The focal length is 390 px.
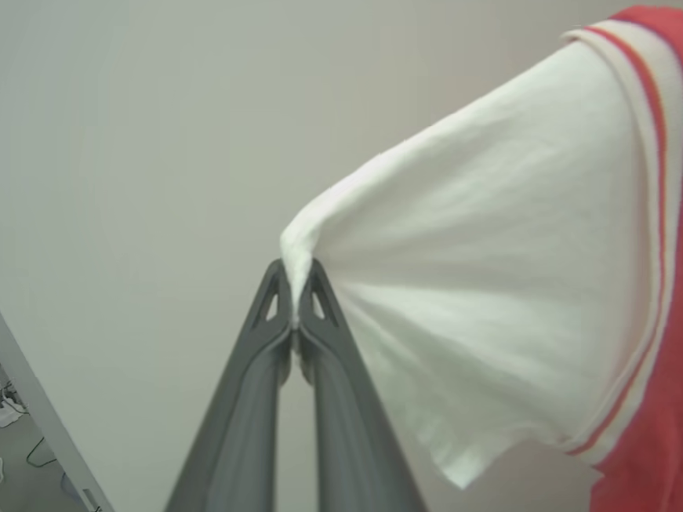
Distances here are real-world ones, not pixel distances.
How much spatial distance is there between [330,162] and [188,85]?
0.345 ft

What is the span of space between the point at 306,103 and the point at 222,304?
0.512 ft

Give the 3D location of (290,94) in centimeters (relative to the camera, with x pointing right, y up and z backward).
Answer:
(-3.3, 10.4, -24.3)

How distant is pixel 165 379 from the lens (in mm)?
294

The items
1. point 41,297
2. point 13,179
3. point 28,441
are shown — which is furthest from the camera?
point 28,441

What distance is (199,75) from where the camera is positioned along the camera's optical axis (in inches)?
9.03

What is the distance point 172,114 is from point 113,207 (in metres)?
0.077

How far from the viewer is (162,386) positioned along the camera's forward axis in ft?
0.968

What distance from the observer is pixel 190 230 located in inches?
10.20

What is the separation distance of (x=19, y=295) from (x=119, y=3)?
0.220 m

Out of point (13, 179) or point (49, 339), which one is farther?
point (49, 339)

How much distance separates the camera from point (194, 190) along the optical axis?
251 mm

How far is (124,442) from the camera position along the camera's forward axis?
30.7 cm

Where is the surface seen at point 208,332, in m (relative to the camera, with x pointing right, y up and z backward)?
(-0.103, -0.060, -0.286)

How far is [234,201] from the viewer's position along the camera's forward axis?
0.845 ft

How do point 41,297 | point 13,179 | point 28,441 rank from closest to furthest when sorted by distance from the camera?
point 13,179, point 41,297, point 28,441

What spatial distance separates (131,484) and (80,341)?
151mm

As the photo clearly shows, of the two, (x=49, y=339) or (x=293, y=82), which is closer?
(x=293, y=82)

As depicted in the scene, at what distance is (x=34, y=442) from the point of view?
3.196 feet

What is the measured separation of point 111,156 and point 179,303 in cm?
11.6

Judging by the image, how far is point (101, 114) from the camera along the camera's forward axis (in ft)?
0.740

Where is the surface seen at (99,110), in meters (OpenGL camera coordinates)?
(-0.157, 0.096, -0.224)

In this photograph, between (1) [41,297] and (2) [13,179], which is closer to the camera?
(2) [13,179]
